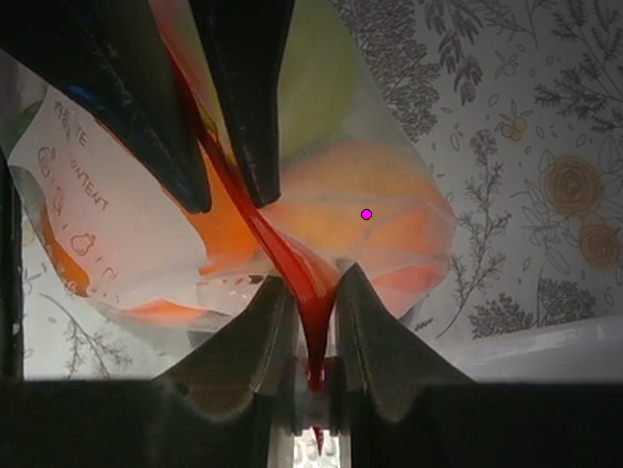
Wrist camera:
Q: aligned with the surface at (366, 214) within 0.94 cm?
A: No
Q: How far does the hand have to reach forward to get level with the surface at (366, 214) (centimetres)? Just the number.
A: 3.1
